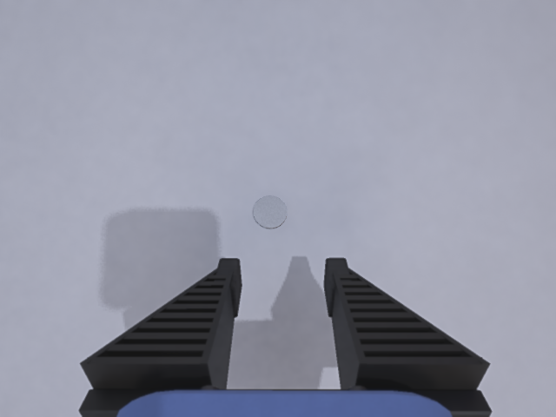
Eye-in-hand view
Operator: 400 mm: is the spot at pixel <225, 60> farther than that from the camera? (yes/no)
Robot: no
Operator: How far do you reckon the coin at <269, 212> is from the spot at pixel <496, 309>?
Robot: 128 mm or so.
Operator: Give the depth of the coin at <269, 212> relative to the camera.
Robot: Approximately 168 mm.
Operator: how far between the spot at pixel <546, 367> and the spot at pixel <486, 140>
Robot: About 127 mm.
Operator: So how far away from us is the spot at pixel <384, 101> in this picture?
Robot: Maybe 198 mm.
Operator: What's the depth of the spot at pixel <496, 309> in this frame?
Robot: It's 166 mm away.
